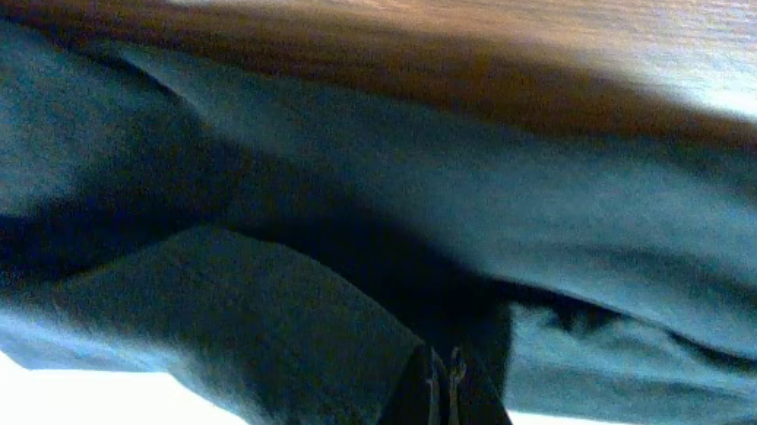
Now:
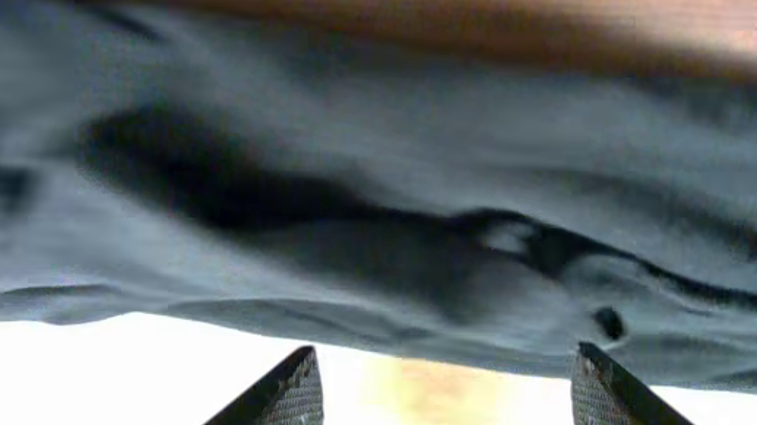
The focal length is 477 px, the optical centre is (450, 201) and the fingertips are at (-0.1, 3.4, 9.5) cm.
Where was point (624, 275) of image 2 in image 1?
[647, 341]
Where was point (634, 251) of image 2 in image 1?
[660, 321]
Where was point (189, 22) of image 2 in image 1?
[184, 69]
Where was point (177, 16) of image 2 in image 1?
[171, 63]
